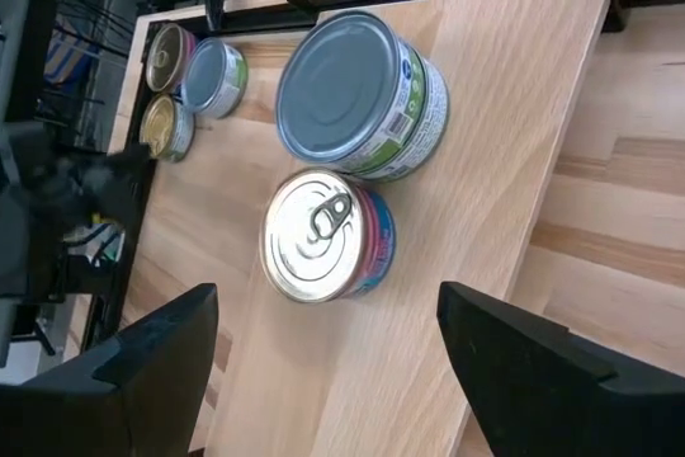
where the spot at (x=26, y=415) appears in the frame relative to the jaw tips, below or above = Below.
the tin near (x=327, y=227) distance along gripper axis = 13.7 centimetres.
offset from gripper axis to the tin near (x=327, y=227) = Right by 1.0 centimetres, down by 3.0 centimetres.
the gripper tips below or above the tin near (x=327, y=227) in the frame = Below.
